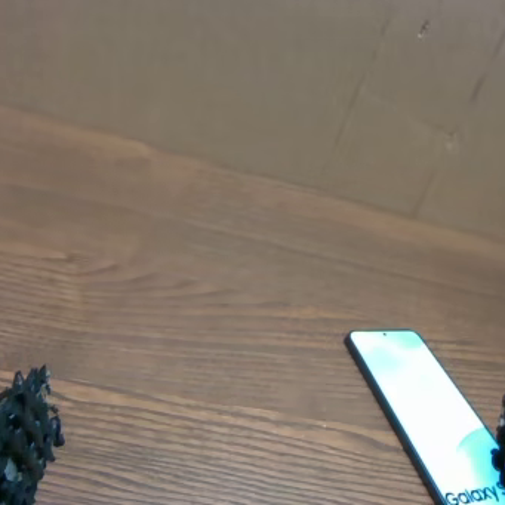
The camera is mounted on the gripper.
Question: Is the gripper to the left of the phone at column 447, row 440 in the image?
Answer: yes

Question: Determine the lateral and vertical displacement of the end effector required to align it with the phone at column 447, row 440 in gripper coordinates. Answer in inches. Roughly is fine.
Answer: 5 inches right and 8 inches down

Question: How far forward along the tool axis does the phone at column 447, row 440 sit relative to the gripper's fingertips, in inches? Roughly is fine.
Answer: 7 inches

